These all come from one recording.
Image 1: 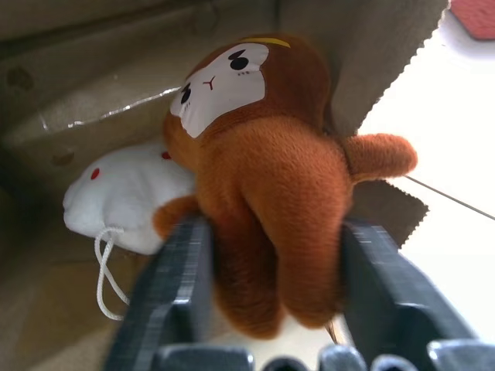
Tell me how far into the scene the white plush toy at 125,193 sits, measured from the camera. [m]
I'd estimate 0.138 m.

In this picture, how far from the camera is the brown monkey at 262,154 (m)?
The brown monkey at 262,154 sits about 0.085 m away.

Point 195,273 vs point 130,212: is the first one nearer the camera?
yes

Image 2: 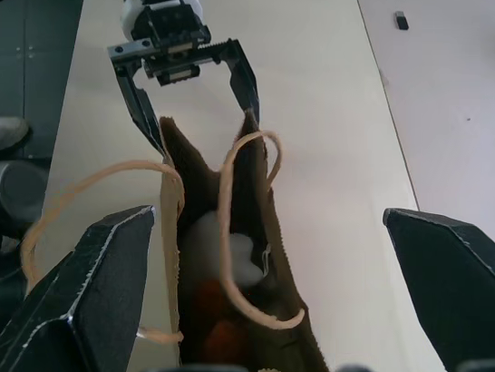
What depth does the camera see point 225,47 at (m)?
0.268 m.

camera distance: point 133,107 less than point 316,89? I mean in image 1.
no

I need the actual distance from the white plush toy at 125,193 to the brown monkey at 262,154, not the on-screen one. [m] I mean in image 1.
The distance is about 0.081 m.

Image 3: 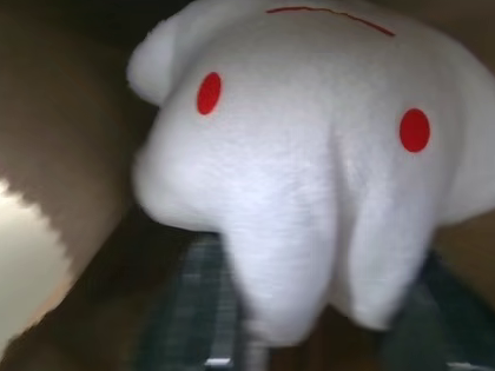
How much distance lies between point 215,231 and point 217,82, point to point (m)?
About 0.022 m.

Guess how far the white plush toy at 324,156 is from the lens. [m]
0.061 m, roughly.

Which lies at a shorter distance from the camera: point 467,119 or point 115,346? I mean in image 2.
Looks like point 115,346.

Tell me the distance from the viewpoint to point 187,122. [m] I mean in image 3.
0.070 m from the camera.

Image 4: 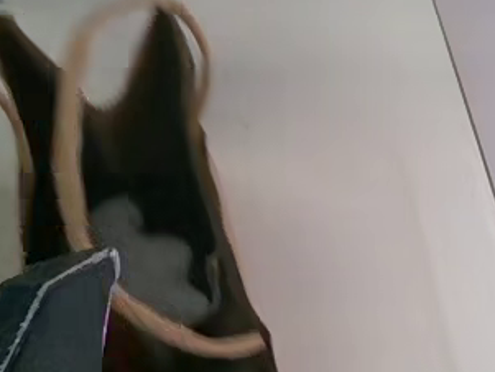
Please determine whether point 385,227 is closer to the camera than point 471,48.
yes

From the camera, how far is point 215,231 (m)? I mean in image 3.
Close to 0.071 m.

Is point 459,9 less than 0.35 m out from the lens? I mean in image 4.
no

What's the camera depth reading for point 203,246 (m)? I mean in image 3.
Looks like 0.072 m.

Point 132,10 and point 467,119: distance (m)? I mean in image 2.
Close to 0.426 m.

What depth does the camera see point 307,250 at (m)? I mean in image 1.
Depth: 0.079 m.

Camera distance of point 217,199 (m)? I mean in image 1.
Roughly 0.091 m.

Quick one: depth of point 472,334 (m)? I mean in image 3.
Somewhere near 0.060 m.

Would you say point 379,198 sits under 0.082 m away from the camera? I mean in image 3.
yes

